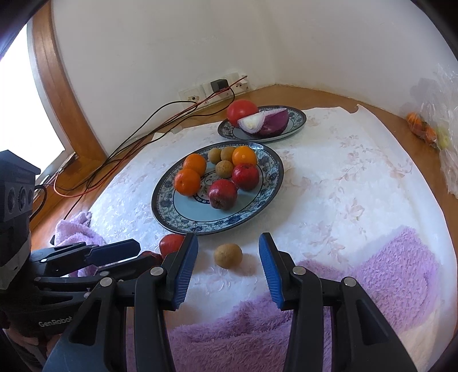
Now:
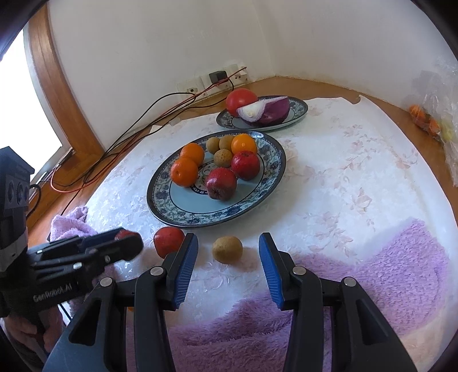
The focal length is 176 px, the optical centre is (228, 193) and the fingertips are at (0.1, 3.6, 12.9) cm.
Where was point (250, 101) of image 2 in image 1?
[251, 112]
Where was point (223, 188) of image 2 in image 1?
[225, 198]
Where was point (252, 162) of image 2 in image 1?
[252, 173]
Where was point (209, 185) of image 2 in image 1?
[211, 196]
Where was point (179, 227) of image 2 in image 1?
[183, 234]
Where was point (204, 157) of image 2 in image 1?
[206, 167]
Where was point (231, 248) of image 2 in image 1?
[232, 255]
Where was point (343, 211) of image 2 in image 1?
[337, 220]
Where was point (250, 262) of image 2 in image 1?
[248, 268]
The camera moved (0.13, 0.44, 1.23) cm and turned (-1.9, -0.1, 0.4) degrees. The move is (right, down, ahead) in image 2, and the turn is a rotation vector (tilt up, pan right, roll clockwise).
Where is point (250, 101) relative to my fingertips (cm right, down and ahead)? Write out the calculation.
Match in image 1: (251, 112)
Lens distortion: too large to triangulate
Estimated depth ≈ 29.4 cm
Right of the camera ≈ 4.2 cm
Down from the camera ≈ -17.1 cm
From the fingertips = (right, down, depth) - fingertips = (4.2, -17.1, 29.4) - (0.1, 3.6, 12.9) = (4.1, -20.7, 16.5) cm
Between the fingers? no
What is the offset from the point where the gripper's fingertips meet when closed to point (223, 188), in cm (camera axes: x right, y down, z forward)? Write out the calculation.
Match in image 1: (225, 198)
Lens distortion: small
With the camera's turn undone = (225, 198) rotated by (1.9, 0.1, -0.4) degrees = (225, 192)
Disparity in y = 192 - 188 = 4 px, too small to triangulate
Estimated depth ≈ 16.7 cm
Right of the camera = (x - centre x) · depth / focal length = (223 - 228) · 16.7 / 176 = -0.5 cm
Down from the camera = (y - centre y) · depth / focal length = (188 - 193) · 16.7 / 176 = -0.5 cm
From the fingertips = (right, down, depth) - fingertips = (-0.5, -0.5, 16.7) - (0.1, 3.6, 12.9) = (-0.6, -4.1, 3.8) cm
Between the fingers? no
